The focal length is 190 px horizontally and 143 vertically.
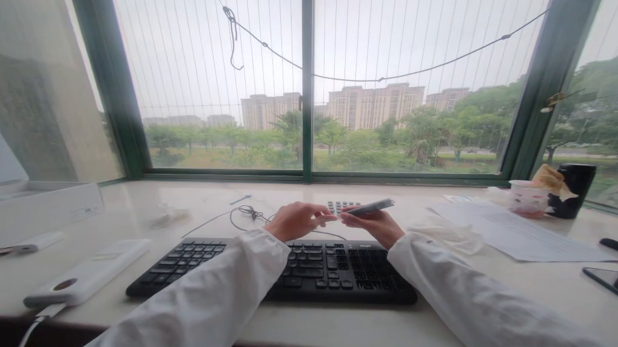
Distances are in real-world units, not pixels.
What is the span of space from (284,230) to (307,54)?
34.28 inches

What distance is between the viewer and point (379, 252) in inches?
14.23

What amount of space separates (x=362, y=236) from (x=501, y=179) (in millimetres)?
907

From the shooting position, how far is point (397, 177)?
0.89 meters

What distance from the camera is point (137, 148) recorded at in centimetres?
104.6

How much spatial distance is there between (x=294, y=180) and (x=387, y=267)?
69.1 centimetres

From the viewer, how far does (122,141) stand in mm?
1000

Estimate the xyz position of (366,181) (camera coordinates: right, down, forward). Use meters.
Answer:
(0.282, 0.052, 0.915)

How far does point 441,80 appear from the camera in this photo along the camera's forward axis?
4863 millimetres

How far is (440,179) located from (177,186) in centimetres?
126.2

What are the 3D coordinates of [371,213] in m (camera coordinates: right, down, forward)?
(0.127, 0.107, 0.380)

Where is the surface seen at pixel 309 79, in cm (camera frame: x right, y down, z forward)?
(0.1, -53.1, 79.1)

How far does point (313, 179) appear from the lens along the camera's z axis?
3.132 ft

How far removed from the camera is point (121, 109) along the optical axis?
91.9cm

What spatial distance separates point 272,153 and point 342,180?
224.31 inches

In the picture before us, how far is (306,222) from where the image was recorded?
34.8 centimetres

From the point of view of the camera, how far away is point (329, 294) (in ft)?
0.91

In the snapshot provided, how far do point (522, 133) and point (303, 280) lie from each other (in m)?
1.15
